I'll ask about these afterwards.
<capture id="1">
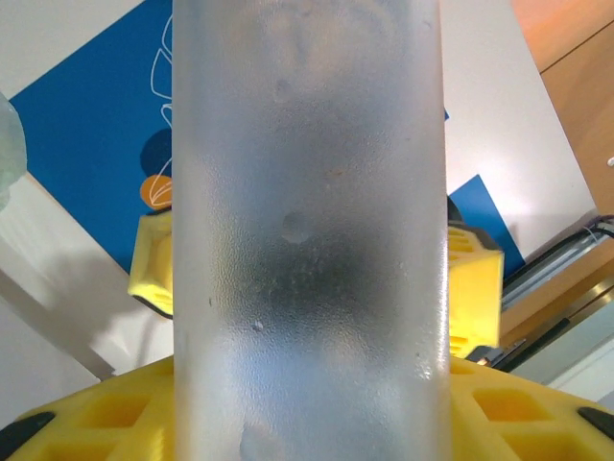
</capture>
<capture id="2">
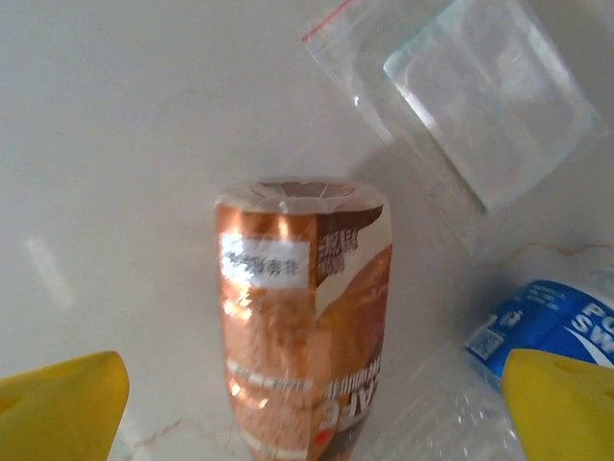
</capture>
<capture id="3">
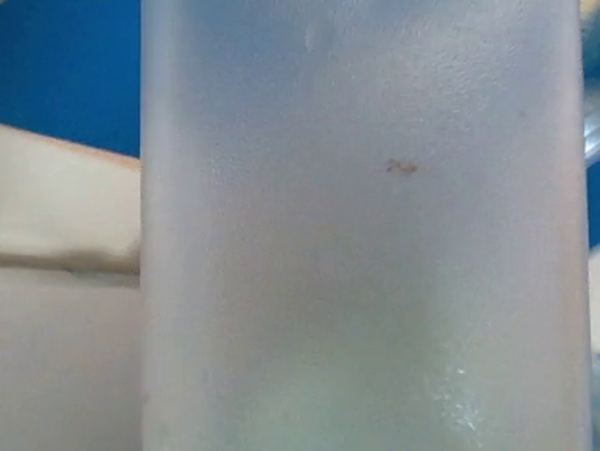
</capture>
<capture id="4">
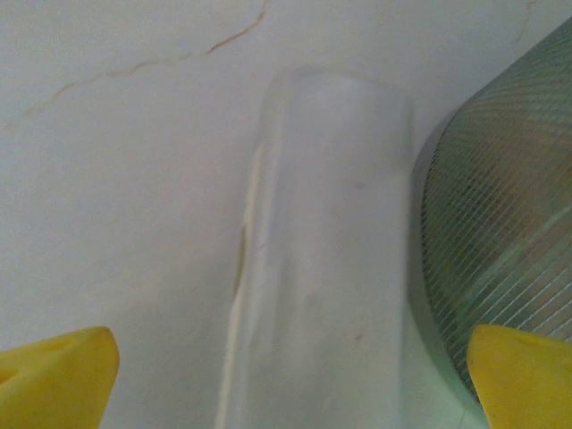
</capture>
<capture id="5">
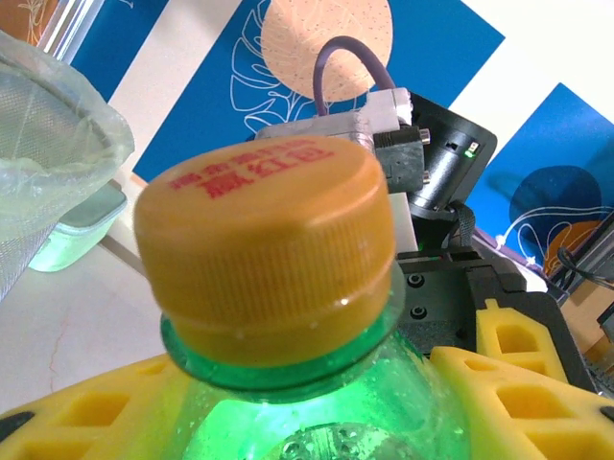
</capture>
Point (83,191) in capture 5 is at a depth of 28.5 cm.
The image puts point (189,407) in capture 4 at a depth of 14.1 cm.
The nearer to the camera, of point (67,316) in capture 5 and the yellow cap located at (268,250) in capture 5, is the yellow cap located at (268,250) in capture 5.
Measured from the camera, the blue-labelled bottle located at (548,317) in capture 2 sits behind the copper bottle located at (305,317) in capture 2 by 3.9 cm.
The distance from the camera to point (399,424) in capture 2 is 18.7 cm.
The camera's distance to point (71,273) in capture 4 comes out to 14.0 cm.
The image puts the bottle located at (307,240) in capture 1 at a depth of 6.2 cm.
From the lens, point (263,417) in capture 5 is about 6.3 cm away.
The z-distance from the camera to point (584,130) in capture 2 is 17.7 cm.
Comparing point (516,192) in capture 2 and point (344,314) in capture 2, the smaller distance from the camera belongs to point (344,314) in capture 2.
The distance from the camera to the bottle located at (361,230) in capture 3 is 6.4 cm.
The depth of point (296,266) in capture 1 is 6.2 cm.
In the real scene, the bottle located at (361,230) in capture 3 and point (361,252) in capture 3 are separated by 0.2 cm, point to point.
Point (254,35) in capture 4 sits 18.0 cm from the camera.
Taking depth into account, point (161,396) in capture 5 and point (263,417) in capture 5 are 2.0 cm apart.
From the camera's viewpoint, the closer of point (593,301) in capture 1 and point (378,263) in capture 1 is point (378,263) in capture 1.
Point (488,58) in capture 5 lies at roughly 65.5 cm from the camera.
